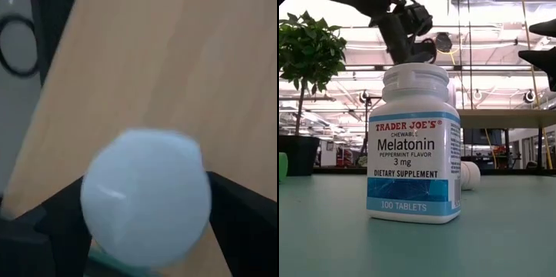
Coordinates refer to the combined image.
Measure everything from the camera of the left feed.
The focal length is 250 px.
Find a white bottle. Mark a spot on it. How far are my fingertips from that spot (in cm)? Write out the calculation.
Where the fingertips would meet: pixel (151, 184), depth ≈ 11.0 cm
White bottle: pixel (144, 195), depth ≈ 7.7 cm
Forward = object depth − fingertip depth = 7.7 − 11.0 = -3.3 cm
Right of the fingertips ≈ -0.5 cm
Down from the fingertips ≈ -0.2 cm
Straight-line distance = √(forward² + right² + down²) = √((-3.3)² + (-0.5)² + (-0.2)²) = 3.3 cm
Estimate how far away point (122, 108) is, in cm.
16.6
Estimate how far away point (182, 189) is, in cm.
7.8
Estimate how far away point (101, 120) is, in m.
0.168
